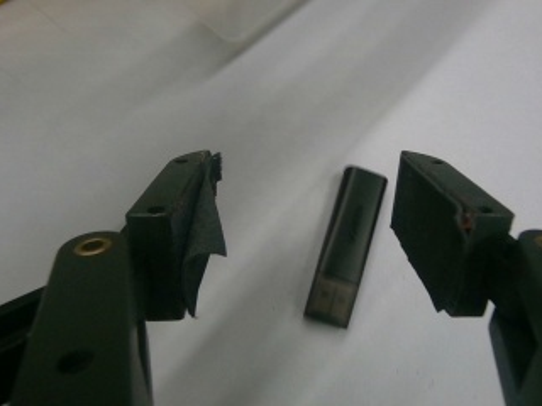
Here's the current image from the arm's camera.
Distance from camera to the spot at (265, 227): does it exceed 0.07 metres? Yes.
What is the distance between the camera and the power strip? There isn't a power strip in this view.
The spot at (309, 51) is it farther from camera than the spot at (282, 356)? Yes.
